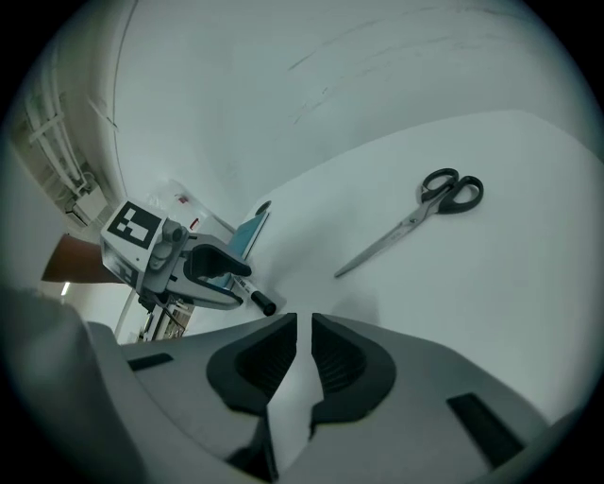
[request] The surface at 368,157 is less than 0.6 m from camera, true? (yes/no)
[reply] yes
[request] The scissors seen at 408,221 is less than 0.06 m from camera, true? (yes/no)
[reply] no
[request] The surface at 336,114 is less than 0.9 m from camera, true? (yes/no)
[reply] yes
[request] The surface at 310,266 is less than 0.2 m from camera, true? (yes/no)
[reply] yes
[request] The surface at 258,137 is less than 0.4 m from camera, true? (yes/no)
[reply] no
